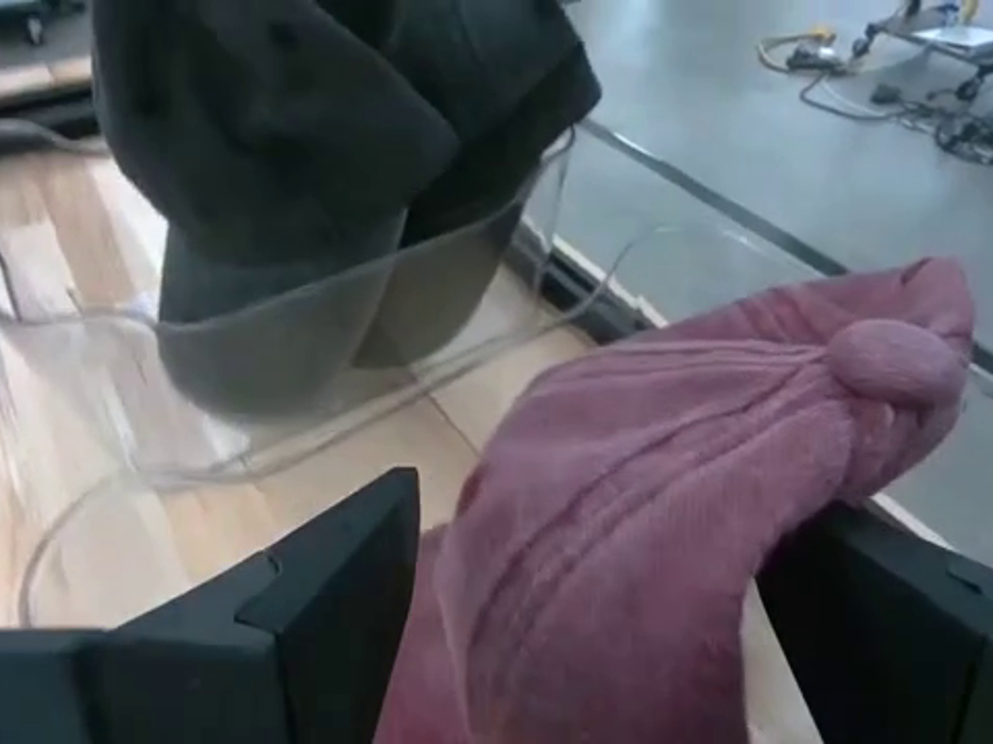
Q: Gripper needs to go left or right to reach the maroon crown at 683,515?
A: Right
